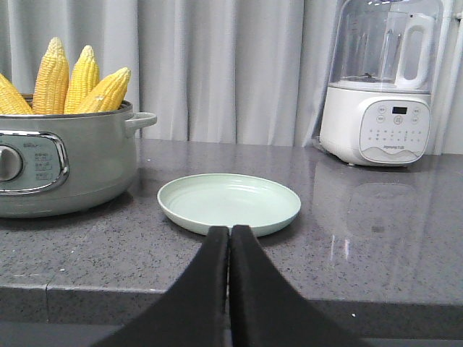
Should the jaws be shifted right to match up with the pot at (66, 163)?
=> No.
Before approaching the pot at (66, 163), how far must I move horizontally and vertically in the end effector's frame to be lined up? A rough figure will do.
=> 19cm left / 8cm down.
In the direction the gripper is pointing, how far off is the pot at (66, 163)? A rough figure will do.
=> 30cm.
